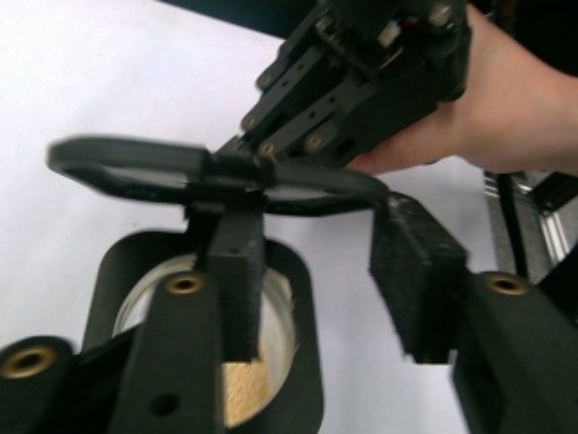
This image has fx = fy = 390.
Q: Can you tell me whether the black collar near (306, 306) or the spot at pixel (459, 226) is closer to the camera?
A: black collar near (306, 306)
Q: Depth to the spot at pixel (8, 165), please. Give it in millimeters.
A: 232
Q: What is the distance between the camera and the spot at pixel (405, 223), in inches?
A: 4
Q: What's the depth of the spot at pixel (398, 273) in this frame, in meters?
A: 0.09
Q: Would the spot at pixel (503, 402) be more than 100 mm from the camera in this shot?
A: nope
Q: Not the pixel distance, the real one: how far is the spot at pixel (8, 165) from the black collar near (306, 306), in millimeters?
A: 209
